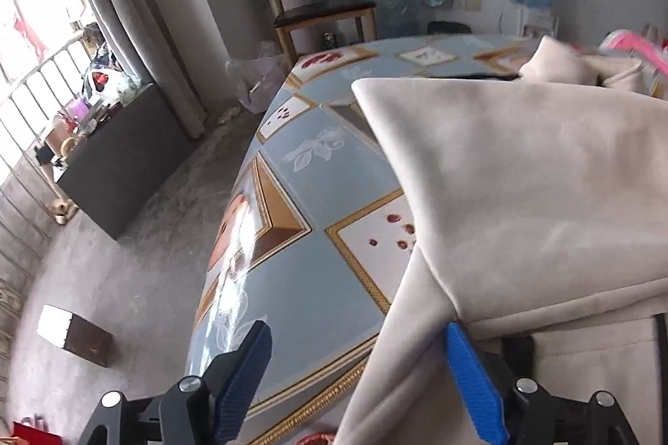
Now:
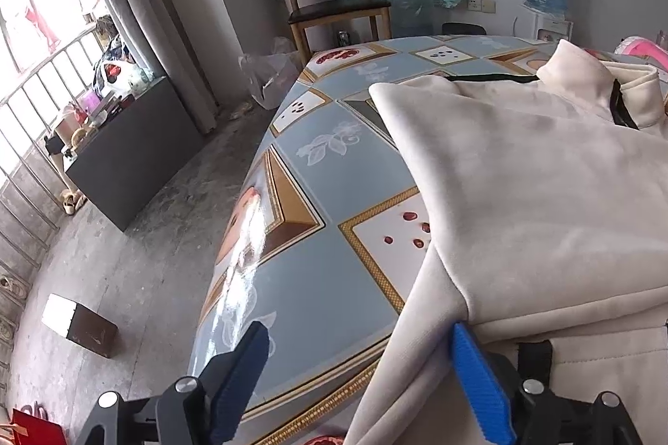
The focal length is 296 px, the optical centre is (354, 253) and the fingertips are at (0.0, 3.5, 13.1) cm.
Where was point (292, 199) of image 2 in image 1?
[279, 205]
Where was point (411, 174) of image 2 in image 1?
[396, 175]
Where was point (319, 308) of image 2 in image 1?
[308, 310]
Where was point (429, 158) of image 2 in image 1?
[411, 161]
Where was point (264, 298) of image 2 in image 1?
[255, 302]
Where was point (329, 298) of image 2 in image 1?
[317, 301]
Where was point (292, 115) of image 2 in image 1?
[278, 121]
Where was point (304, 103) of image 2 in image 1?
[289, 108]
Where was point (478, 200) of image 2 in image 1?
[462, 199]
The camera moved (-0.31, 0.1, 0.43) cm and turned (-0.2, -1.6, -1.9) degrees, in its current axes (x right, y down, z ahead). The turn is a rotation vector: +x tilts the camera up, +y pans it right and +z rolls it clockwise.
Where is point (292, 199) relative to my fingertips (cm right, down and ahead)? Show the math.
Match in image 1: (279, 205)
Lens distortion: small
With the camera's turn undone = (279, 205) rotated by (0.2, 1.6, 1.9) degrees = (289, 202)
Disparity in x = 289 − 292 = -3 px, too small to triangulate
Depth ≈ 19.4 cm
Right of the camera = (x − centre x) × depth ÷ focal length = (292 − 354) × 19.4 ÷ 296 = -4.1 cm
Down from the camera = (y − centre y) × depth ÷ focal length = (199 − 253) × 19.4 ÷ 296 = -3.5 cm
Offset = (right, down, depth) − fingertips = (-4.1, -3.5, 19.4) − (0.0, 3.5, 13.1) = (-4.1, -7.0, 6.3) cm
Would the fingertips close on that exact spot? no
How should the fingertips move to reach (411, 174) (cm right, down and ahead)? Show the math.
Match in image 1: (396, 175)
Lens distortion: small
With the camera's turn undone = (396, 175) rotated by (0.2, 1.6, 1.9) degrees = (407, 175)
Disparity in x = 407 − 411 = -4 px, too small to triangulate
Depth ≈ 17.2 cm
Right of the camera ≈ 3.5 cm
Down from the camera ≈ -4.8 cm
Offset = (right, down, depth) − fingertips = (3.5, -4.8, 17.2) − (0.0, 3.5, 13.1) = (3.5, -8.3, 4.1) cm
Would the fingertips close on that exact spot? no
